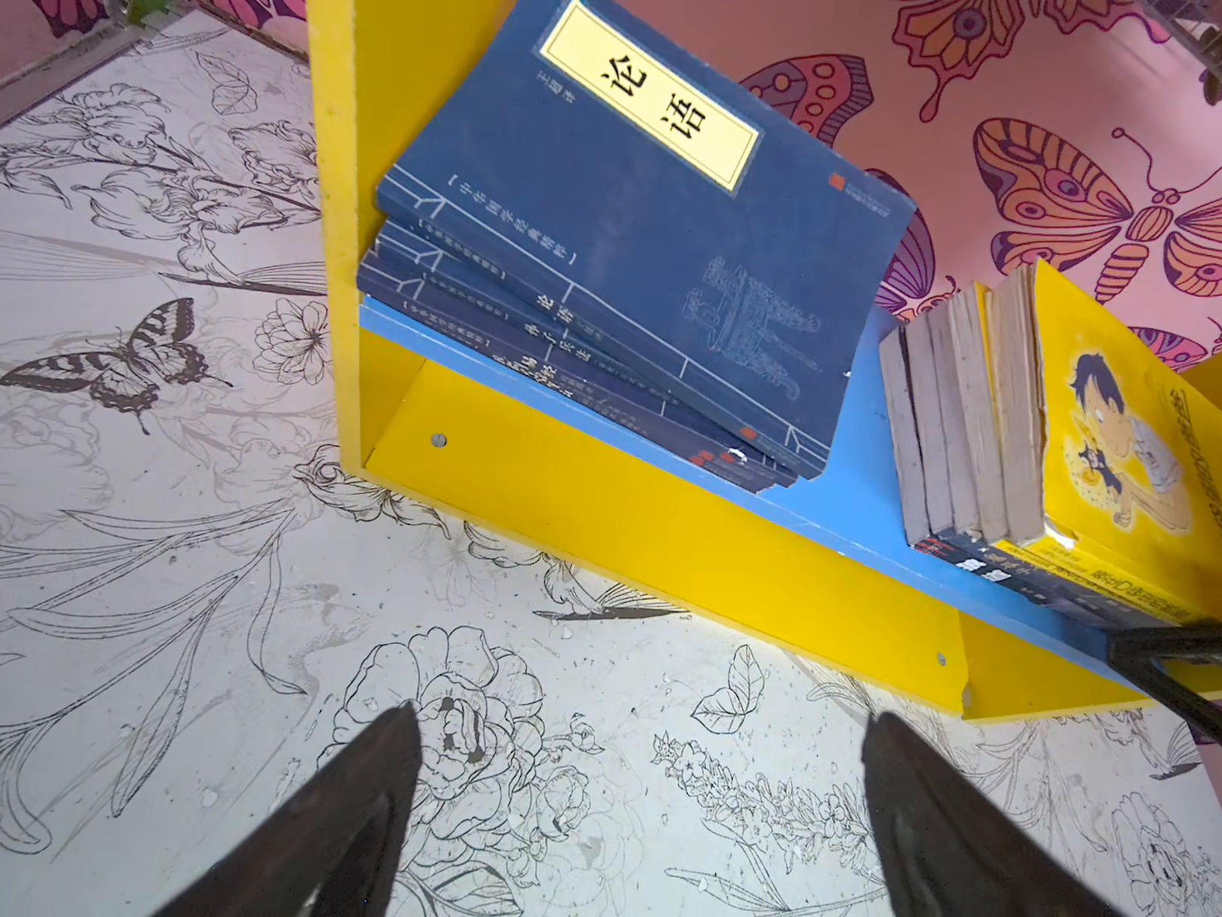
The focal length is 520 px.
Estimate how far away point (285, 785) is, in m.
0.236
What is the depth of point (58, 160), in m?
0.324
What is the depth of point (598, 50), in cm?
21.0
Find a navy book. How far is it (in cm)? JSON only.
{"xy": [603, 170], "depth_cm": 20.1}
